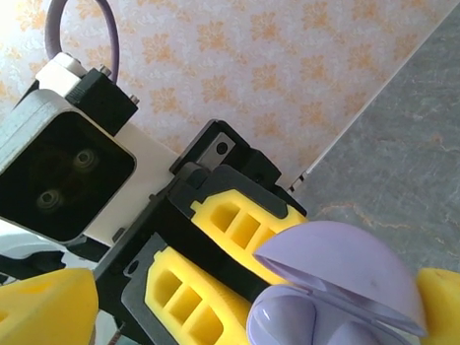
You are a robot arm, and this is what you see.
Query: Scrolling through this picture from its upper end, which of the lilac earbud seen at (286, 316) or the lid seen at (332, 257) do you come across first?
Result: the lid
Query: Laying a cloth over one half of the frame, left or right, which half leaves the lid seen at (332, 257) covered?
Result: right
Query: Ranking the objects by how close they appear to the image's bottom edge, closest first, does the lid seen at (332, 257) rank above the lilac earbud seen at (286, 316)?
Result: no
